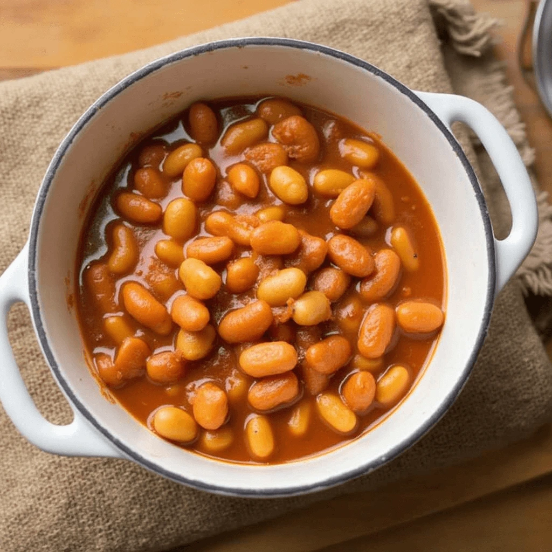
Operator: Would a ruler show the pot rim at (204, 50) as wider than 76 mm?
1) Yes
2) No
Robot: 1)
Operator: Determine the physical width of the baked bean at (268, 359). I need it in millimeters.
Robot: 11 mm
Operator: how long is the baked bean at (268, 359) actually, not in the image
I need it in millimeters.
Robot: 19 mm
